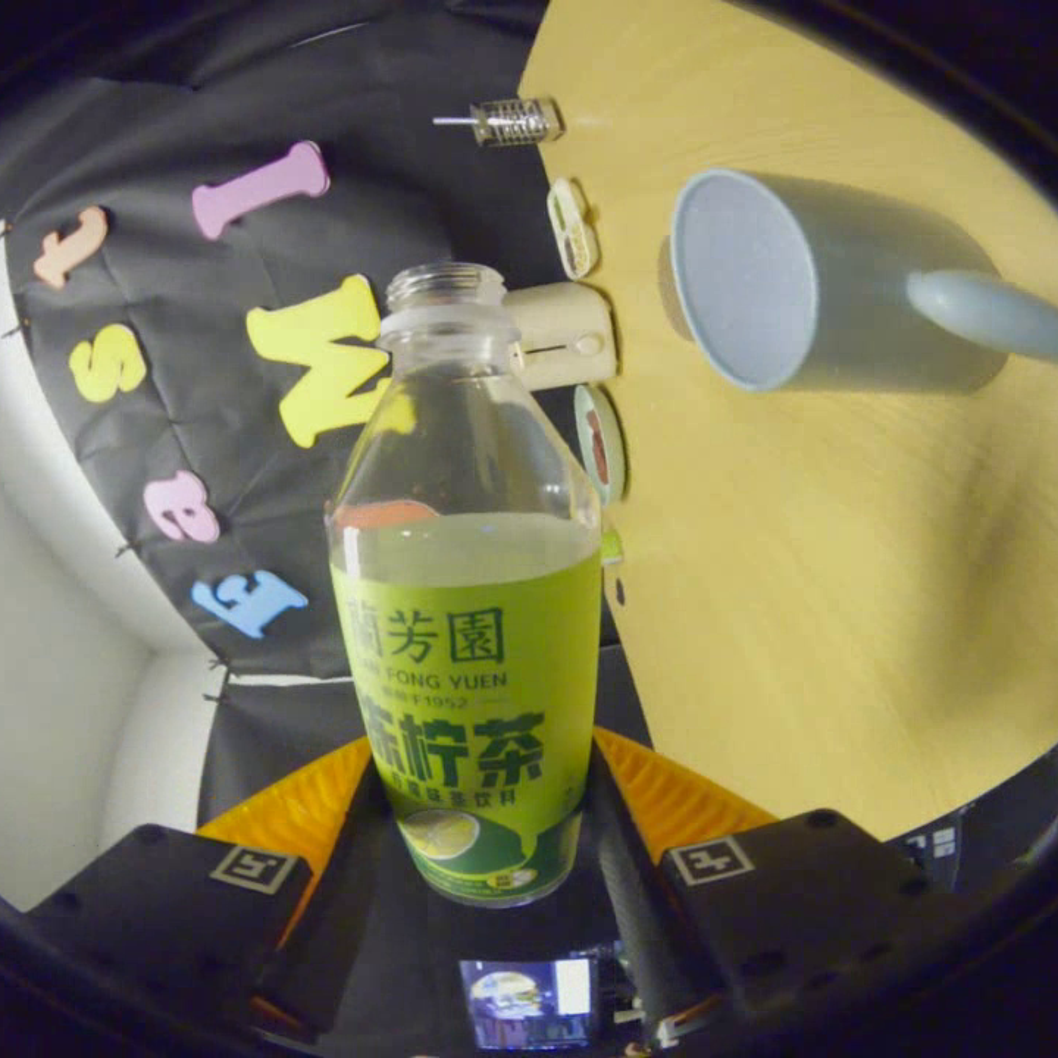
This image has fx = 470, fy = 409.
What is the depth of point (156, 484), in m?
1.009
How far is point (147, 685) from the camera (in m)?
1.831
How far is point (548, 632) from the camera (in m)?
0.089
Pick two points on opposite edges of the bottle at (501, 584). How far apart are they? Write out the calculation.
Actual size ≈ 5.3 cm
Edges: (334, 584), (598, 584)
Apparent size = 598 − 334 = 264 px
